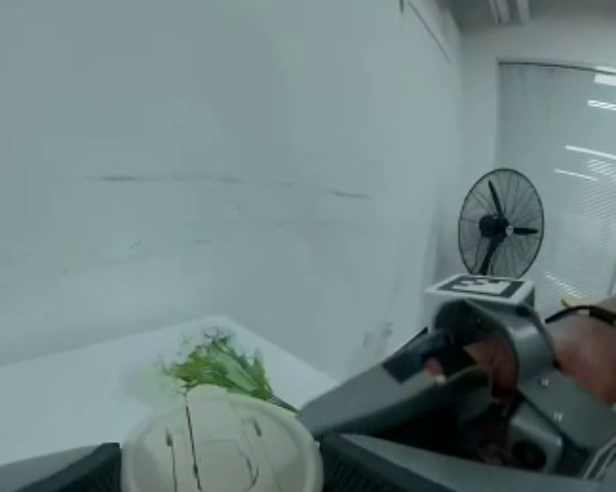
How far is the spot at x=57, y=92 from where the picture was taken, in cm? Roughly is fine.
35 cm.
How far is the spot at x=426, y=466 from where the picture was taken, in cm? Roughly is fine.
7 cm.
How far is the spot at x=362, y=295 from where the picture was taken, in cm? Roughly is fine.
126 cm.
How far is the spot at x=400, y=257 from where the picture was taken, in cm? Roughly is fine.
153 cm.
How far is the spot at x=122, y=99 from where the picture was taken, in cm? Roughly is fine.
45 cm.
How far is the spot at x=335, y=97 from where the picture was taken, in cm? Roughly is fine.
94 cm.
